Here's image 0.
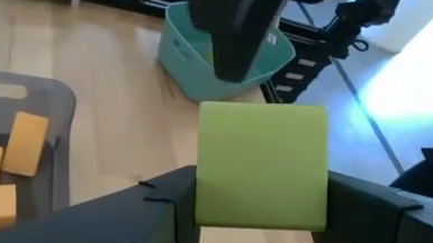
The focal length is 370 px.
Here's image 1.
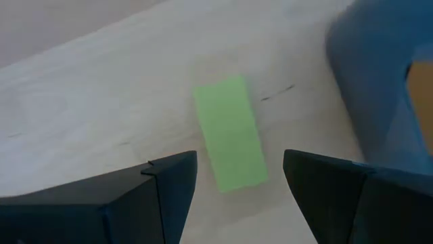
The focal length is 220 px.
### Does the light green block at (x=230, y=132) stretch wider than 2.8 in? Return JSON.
{"estimate": false}

